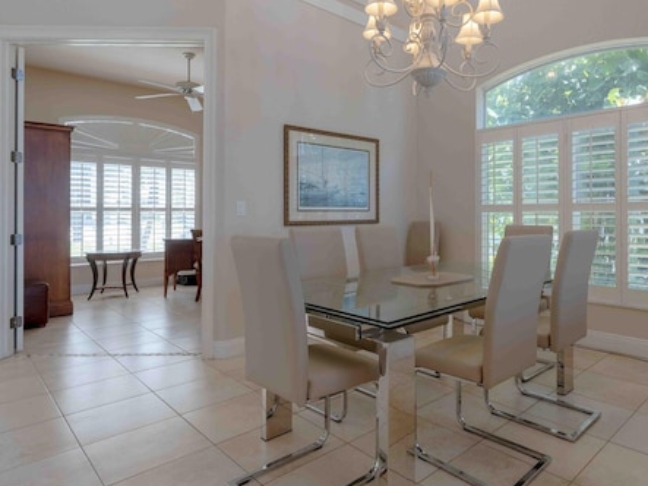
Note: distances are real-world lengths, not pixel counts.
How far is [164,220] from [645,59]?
6.49 meters

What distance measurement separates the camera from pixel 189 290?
6753 mm

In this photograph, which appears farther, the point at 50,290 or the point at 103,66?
the point at 103,66

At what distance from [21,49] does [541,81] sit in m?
4.35

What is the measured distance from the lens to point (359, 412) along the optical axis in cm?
255

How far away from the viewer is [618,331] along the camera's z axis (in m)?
3.45

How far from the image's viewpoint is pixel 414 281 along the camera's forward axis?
2441mm

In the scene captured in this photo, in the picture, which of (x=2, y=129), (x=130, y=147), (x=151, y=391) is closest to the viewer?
(x=151, y=391)

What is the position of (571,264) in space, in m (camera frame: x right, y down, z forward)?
(1.32, 0.11, 2.30)

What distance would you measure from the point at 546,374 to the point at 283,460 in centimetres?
203

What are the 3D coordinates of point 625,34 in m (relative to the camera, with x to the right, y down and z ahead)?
(2.36, -1.63, 3.34)

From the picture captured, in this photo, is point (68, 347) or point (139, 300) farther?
point (139, 300)

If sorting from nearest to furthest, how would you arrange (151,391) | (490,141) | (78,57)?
1. (151,391)
2. (490,141)
3. (78,57)

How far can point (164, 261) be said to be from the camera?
6.50 m

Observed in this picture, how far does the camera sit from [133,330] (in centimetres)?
437

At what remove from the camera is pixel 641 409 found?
2.45 metres

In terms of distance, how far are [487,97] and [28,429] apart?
4458 millimetres

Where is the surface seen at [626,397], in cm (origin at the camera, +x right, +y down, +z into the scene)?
(185, 94, 261)

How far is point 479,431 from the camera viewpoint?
2224mm

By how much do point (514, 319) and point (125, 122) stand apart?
6409mm

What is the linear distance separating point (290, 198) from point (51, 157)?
8.89 feet

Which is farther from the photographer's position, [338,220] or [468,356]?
[338,220]

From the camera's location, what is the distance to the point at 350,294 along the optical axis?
215cm
